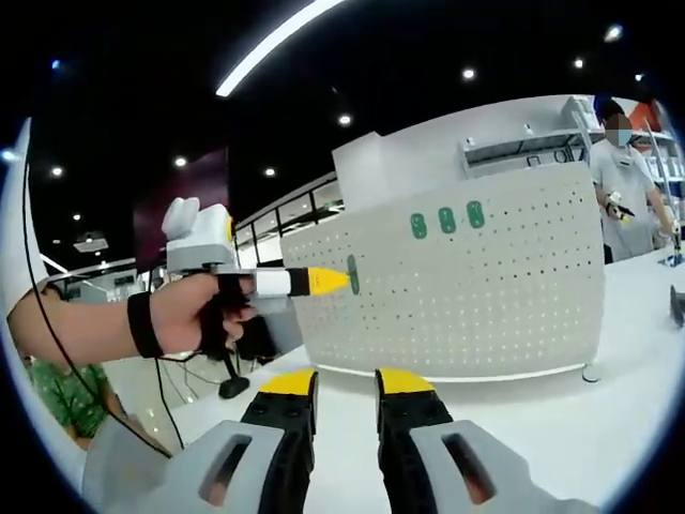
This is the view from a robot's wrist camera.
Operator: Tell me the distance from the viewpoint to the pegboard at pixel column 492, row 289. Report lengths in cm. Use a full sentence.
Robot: The estimated depth of the pegboard at pixel column 492, row 289 from the camera is 32.2 cm.
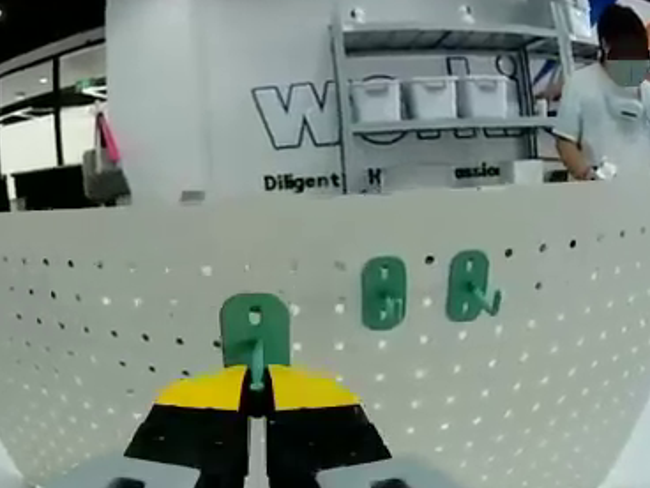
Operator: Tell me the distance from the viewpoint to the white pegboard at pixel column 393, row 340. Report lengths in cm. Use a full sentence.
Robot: The estimated depth of the white pegboard at pixel column 393, row 340 from the camera is 22.3 cm.
